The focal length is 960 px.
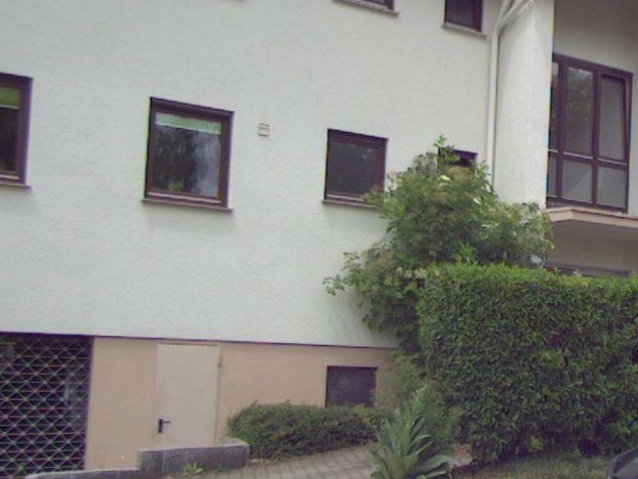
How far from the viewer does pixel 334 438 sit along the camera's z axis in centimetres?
1251

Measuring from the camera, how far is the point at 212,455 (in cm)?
1149

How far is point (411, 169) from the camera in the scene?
12679 mm

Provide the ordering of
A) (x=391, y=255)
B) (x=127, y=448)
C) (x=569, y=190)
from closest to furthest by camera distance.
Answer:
(x=127, y=448)
(x=391, y=255)
(x=569, y=190)

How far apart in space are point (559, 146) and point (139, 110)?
6.21 meters

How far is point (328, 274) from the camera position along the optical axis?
43.7ft

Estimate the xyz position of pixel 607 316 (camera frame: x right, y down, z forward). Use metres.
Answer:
(2.95, 0.75, 9.57)

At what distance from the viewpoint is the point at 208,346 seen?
42.1ft

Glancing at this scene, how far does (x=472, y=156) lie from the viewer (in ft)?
47.2

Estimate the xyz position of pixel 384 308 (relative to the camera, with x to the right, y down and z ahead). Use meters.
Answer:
(0.92, 0.92, 13.49)

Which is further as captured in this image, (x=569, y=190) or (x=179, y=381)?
(x=569, y=190)

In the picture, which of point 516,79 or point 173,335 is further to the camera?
point 516,79

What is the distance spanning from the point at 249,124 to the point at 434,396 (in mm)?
5110

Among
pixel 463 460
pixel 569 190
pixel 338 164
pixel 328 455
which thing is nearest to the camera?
pixel 463 460

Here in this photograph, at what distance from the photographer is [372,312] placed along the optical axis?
541 inches

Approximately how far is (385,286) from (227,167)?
267cm

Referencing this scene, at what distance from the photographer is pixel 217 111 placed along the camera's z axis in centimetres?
1315

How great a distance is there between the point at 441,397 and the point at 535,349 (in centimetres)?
108

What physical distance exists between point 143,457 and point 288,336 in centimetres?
286

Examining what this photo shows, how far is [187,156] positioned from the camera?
1586 centimetres

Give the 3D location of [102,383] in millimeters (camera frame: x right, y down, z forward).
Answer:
(-2572, 1701, 12335)

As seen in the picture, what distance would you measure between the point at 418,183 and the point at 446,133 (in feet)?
5.66

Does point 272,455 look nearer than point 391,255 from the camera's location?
Yes
